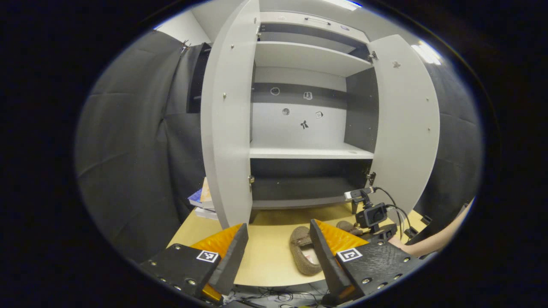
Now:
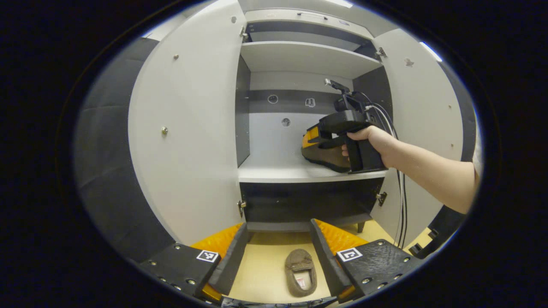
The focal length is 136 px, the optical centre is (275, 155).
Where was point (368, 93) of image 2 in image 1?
[359, 89]
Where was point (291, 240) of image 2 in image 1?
[292, 218]
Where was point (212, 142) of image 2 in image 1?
[239, 119]
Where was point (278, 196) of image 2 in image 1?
[278, 178]
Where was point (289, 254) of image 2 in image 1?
[293, 231]
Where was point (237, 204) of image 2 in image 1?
[248, 178]
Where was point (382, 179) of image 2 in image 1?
[370, 161]
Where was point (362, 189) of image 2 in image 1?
[354, 168]
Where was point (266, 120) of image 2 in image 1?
[268, 109]
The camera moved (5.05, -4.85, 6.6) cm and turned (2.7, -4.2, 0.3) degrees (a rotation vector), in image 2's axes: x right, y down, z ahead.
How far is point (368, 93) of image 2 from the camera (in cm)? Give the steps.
Match in image 1: (359, 89)
Lens distortion: too large to triangulate
Estimated depth ≈ 39.5 cm
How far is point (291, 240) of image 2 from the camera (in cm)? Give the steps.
Match in image 1: (292, 218)
Lens distortion: too large to triangulate
Estimated depth ≈ 44.1 cm
